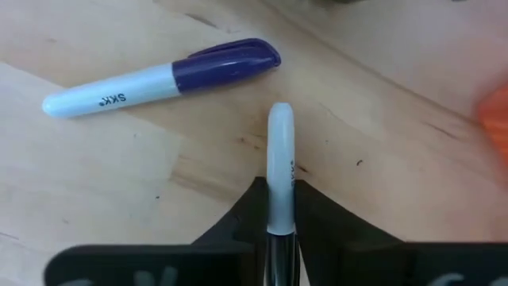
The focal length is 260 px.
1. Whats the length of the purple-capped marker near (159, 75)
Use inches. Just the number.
3
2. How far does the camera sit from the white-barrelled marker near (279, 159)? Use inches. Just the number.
4
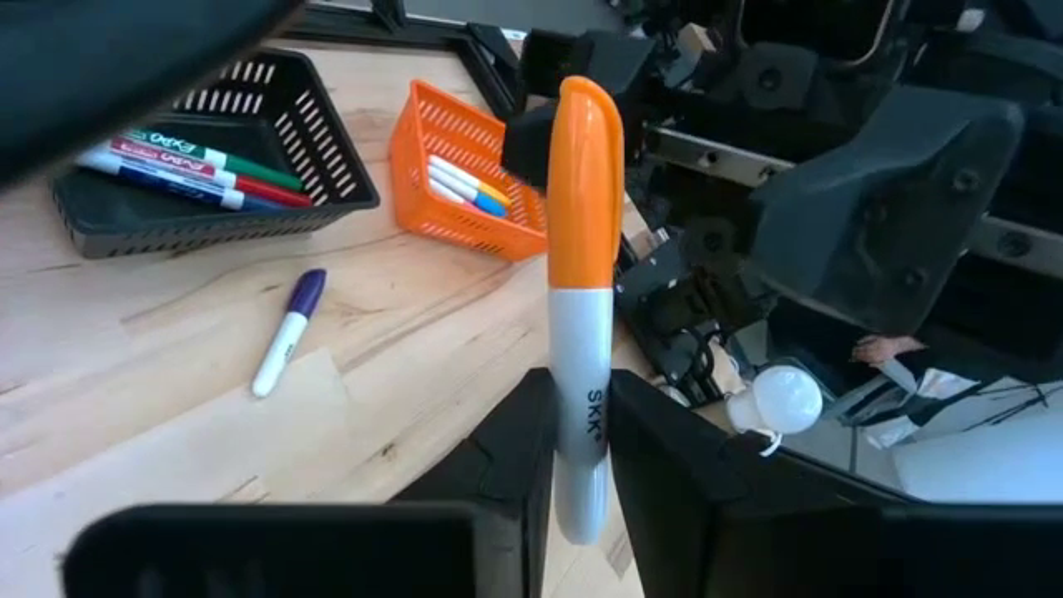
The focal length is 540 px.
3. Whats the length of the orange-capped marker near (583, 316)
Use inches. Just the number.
3
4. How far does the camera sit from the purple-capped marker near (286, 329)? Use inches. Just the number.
12
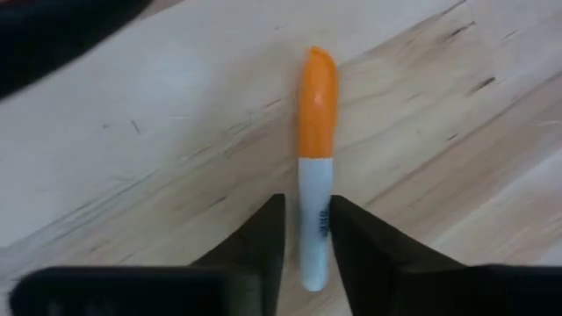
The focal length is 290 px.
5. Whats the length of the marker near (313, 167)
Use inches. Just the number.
3
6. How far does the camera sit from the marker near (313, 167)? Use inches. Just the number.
3
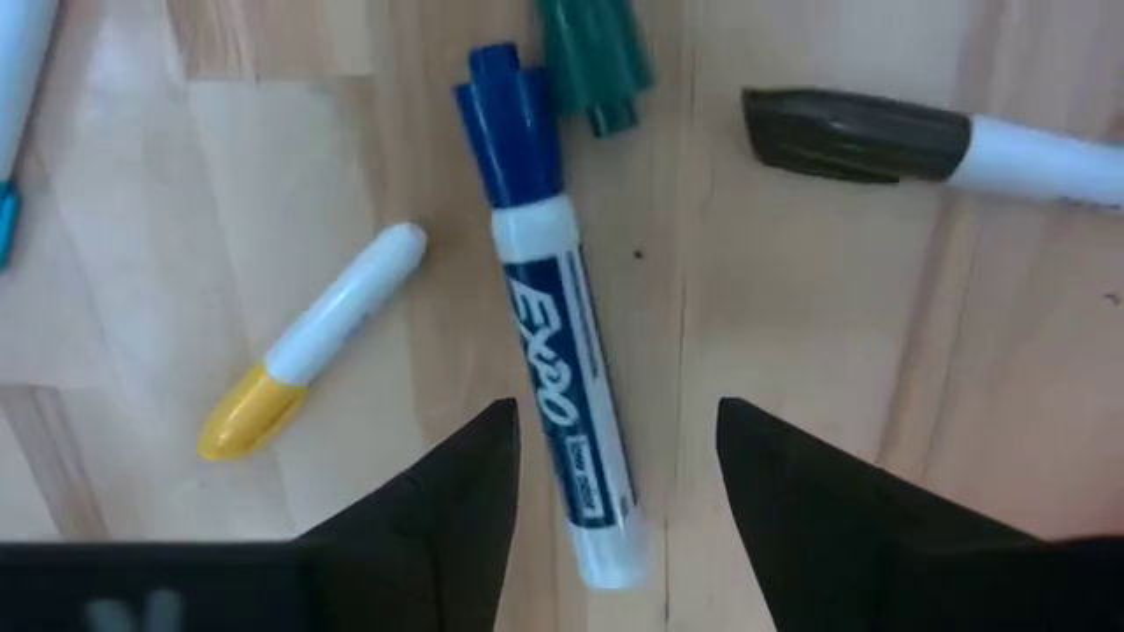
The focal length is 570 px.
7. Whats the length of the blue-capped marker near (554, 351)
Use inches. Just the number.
5
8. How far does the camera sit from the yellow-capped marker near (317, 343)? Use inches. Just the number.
5
